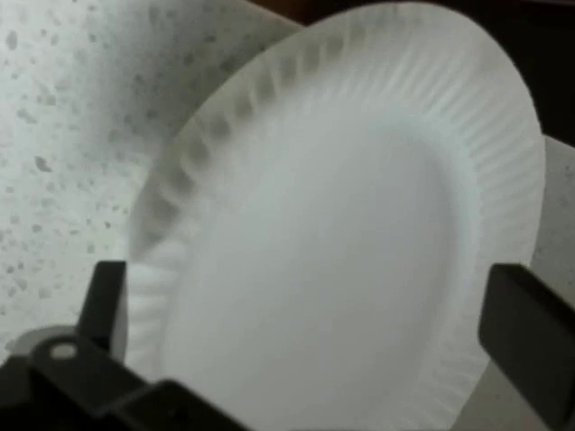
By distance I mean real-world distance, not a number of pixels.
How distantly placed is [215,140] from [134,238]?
34mm

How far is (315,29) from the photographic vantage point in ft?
0.63

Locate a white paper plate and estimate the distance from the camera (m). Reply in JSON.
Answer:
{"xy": [327, 200], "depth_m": 0.231}

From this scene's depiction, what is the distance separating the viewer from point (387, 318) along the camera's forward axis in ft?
0.94

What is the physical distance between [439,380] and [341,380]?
6.3cm

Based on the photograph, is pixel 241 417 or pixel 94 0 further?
pixel 241 417

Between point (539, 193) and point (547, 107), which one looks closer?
point (539, 193)

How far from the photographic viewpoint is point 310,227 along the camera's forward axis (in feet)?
0.76

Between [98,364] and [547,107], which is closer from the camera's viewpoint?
[98,364]

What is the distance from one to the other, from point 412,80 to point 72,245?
126mm

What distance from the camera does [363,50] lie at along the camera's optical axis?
203 millimetres

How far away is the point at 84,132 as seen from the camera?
6.19 inches

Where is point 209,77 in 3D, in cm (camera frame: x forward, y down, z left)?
(17.8, -3.7, 2.1)

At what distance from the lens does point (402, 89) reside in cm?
22.9

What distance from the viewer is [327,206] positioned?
23.2 centimetres

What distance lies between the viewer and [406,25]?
212 millimetres

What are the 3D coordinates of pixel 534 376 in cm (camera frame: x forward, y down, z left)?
(14.6, 3.3, -5.0)

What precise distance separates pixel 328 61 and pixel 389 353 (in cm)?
14.7
